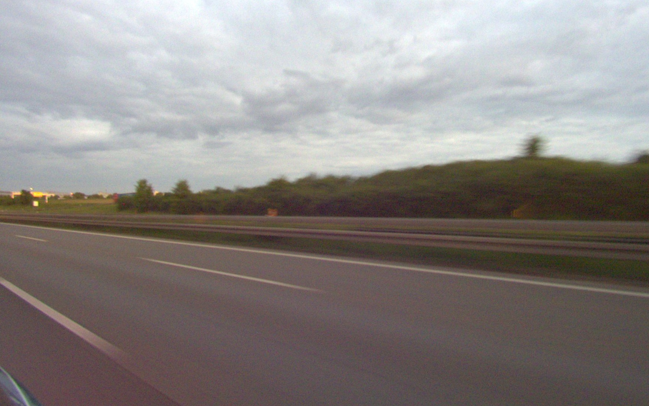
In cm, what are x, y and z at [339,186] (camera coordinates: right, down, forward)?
(219, -231, 5493)

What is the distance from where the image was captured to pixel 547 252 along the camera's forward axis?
852 centimetres

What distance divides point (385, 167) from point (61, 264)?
156 feet

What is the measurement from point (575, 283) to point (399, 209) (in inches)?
1583

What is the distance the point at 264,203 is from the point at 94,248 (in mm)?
42460

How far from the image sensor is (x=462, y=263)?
9825 mm

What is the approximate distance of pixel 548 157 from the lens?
139 feet

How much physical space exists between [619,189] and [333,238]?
3012 cm

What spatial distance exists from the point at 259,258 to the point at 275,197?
1794 inches

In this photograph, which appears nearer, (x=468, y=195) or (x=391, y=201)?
(x=468, y=195)

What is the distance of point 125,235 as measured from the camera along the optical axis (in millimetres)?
22702

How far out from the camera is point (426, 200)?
41.3m

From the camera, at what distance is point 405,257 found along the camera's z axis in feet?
35.8

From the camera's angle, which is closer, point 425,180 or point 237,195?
point 425,180

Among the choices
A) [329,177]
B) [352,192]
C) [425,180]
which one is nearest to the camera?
[425,180]

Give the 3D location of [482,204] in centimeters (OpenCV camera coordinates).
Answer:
(1579, 20, 3780)

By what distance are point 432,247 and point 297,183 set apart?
49.9 m

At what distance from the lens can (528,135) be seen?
141 feet

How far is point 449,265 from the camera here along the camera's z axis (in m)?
9.79

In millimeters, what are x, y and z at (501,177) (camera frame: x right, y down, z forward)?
(17260, -2382, 36948)

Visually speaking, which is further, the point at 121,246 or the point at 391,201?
the point at 391,201

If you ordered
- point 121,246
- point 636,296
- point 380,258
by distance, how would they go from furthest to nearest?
1. point 121,246
2. point 380,258
3. point 636,296

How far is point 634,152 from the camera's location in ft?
128
